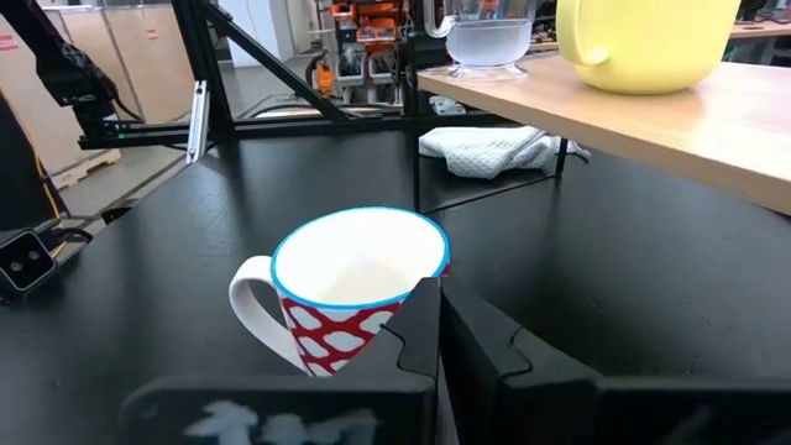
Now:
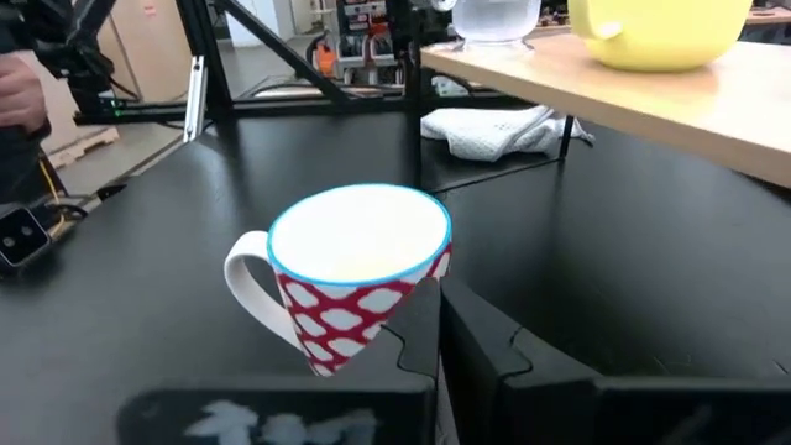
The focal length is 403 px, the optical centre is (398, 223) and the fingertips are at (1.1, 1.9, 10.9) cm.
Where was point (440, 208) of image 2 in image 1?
[437, 230]
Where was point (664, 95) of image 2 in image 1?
[652, 118]
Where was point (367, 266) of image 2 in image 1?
[368, 288]
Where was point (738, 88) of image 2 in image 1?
[724, 110]
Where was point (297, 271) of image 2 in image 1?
[300, 295]
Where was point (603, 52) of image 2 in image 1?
[592, 76]
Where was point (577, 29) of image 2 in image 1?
[566, 55]
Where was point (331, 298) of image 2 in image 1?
[334, 321]
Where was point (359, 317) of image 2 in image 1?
[360, 338]
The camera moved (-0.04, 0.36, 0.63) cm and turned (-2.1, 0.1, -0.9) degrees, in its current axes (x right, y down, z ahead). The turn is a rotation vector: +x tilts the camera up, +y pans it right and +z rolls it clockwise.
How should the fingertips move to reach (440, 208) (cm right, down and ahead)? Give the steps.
Same point in image 1: (437, 230)
Lens distortion: small
With the camera's turn undone = (437, 230) rotated by (2.1, -0.1, 0.9) degrees = (436, 216)
Shift in y = 216 - 208 = 8 px, too small to triangulate
Depth by eye: about 19.7 cm
Right of the camera = (x - centre x) * depth / focal length = (440 - 398) * 19.7 / 403 = 2.1 cm
Down from the camera = (y - centre y) * depth / focal length = (208 - 223) * 19.7 / 403 = -0.7 cm
From the fingertips = (right, down, depth) - fingertips = (2.1, -0.7, 19.7) - (1.1, 1.9, 10.9) = (1.0, -2.6, 8.8) cm
Is that point where the fingertips would close? no
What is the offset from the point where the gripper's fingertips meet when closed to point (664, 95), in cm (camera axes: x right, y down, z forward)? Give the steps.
Same point in image 1: (652, 118)
Lens distortion: small
With the camera's turn undone = (652, 118) rotated by (2.1, -0.1, 0.9) degrees = (655, 106)
Shift in y = 106 - 95 = 11 px
Pixels from centre = 106 - 223 = -117 px
Depth = (focal length * move down - pixels from centre * move ahead) / shift = (403 * 0.36 - (-117) * 0.63) / 11 = (145.08 - (-73.71)) / 11 = 218.79 / 11 = 19.9 cm
Right of the camera: about 13.3 cm
Down from the camera: about -6.4 cm
From the fingertips = (right, down, depth) - fingertips = (13.3, -6.4, 19.9) - (1.1, 1.9, 10.9) = (12.2, -8.3, 9.0) cm
Is that point where the fingertips would close? no
